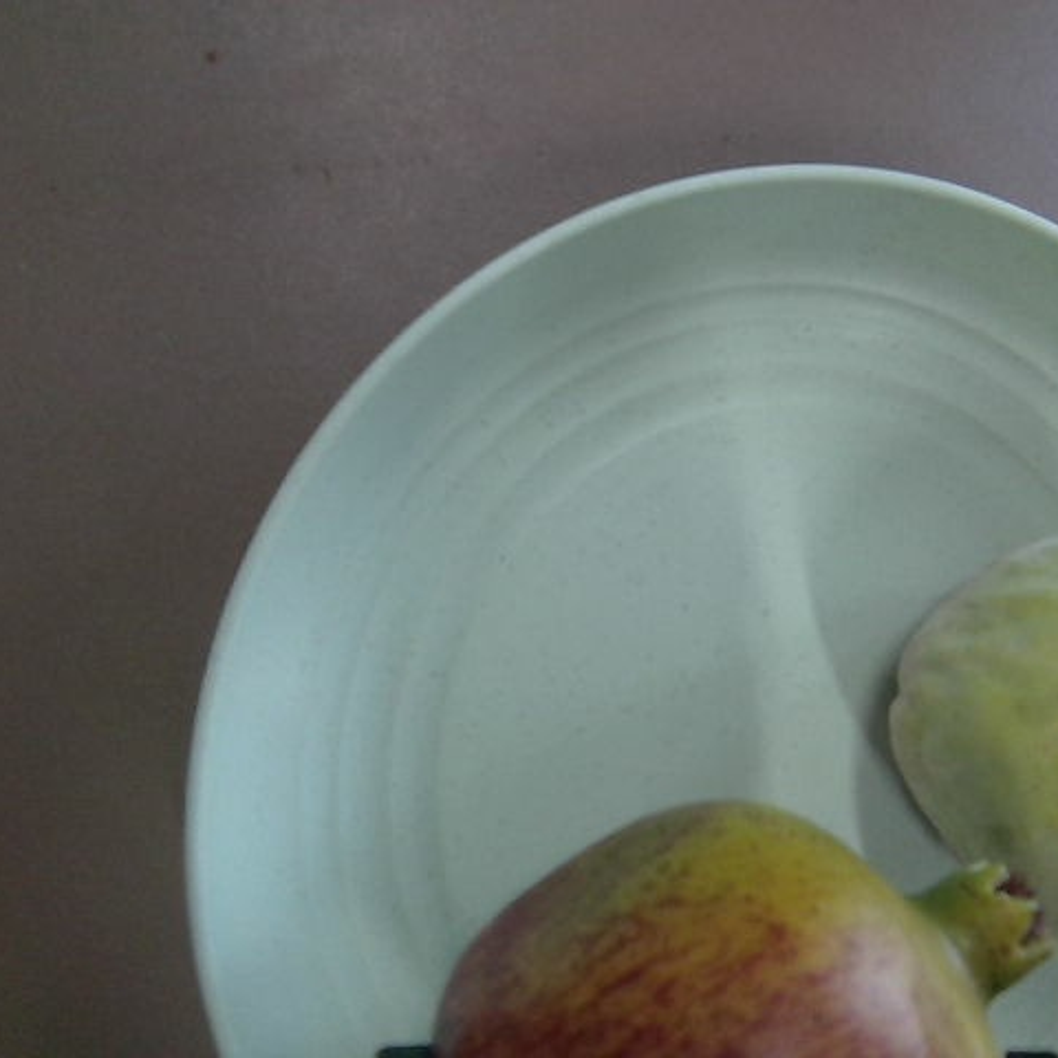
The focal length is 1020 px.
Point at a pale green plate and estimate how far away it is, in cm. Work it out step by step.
Position in the image: (600, 563)
Edge pixels: (593, 212), (774, 802)
Size in the image = √((774 − 593)² + (802 − 212)²) = 617 px
Actual size ≈ 11.8 cm
Distance from the camera = focal length × actual size ÷ size in the image = 1020 × 11.8 ÷ 617 = 19.5 cm
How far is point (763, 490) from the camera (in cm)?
20.5
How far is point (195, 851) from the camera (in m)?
0.155
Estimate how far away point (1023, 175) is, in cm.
22.7
